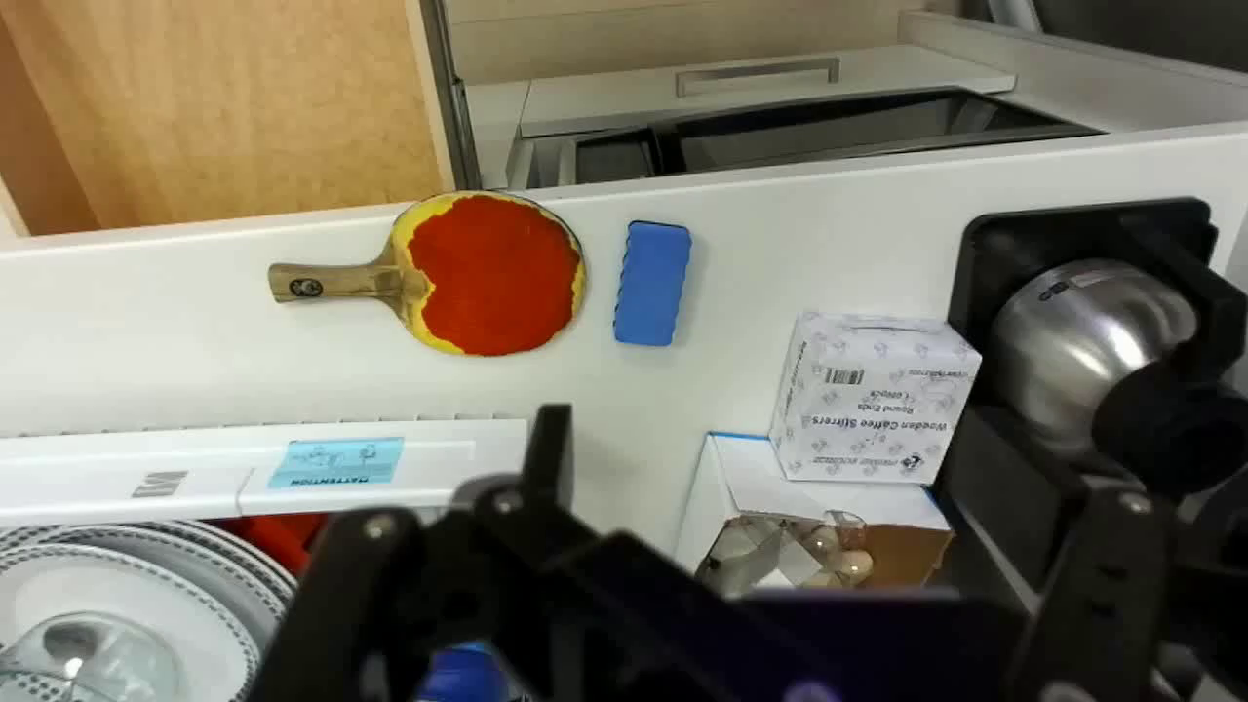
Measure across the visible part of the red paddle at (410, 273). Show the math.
Real span ≈ 24.8 cm
Edges: (268, 273), (585, 273)
Apparent span = 585 − 268 = 317 px
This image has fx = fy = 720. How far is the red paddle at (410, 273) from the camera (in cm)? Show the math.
Depth = focal length × real span / apparent span = 720 × 24.8 / 317 = 56.3 cm
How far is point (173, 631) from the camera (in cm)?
62.6
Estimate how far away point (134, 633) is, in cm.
61.8
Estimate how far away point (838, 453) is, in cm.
67.0
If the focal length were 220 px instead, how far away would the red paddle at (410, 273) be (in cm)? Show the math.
Depth = focal length × real span / apparent span = 220 × 24.8 / 317 = 17.2 cm
